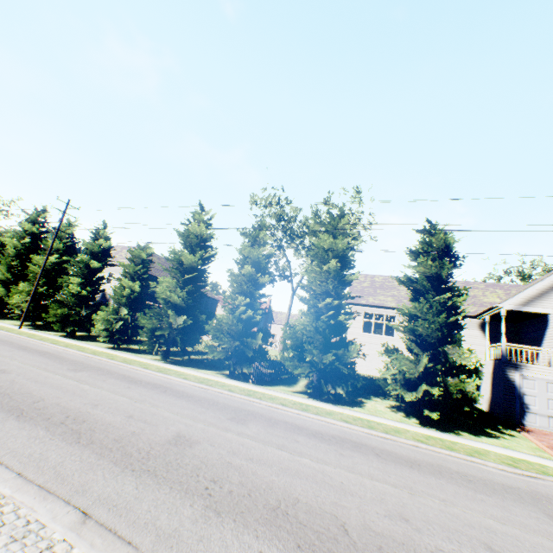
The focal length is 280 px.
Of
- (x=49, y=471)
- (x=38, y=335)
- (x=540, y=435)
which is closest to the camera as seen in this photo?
(x=49, y=471)

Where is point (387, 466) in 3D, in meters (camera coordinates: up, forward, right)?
(-4.98, 7.25, 2.91)

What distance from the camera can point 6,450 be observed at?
15.5 ft

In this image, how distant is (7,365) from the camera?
10.7 metres

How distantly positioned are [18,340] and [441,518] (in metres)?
23.1

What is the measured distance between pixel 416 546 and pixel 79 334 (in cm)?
2973

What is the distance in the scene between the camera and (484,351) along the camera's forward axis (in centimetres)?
2155

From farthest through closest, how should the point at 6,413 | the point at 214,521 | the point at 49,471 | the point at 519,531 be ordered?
the point at 6,413 → the point at 519,531 → the point at 49,471 → the point at 214,521

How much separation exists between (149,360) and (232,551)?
1667 cm

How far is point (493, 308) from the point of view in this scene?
18234 millimetres

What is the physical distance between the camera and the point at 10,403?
690cm

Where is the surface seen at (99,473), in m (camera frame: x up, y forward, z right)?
(-3.26, 4.57, -2.92)

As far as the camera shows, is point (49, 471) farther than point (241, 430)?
No

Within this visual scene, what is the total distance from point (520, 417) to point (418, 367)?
8.74 meters

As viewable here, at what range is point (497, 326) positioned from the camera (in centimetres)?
2170

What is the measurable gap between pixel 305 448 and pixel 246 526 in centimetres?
387

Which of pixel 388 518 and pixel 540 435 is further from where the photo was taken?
pixel 540 435

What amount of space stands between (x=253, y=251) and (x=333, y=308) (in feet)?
21.0

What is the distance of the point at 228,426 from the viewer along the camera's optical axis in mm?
8148

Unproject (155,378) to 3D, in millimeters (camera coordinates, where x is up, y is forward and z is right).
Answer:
(-4903, 13352, -5862)

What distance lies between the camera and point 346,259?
1661 cm

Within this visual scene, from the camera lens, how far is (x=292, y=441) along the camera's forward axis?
7.79 m
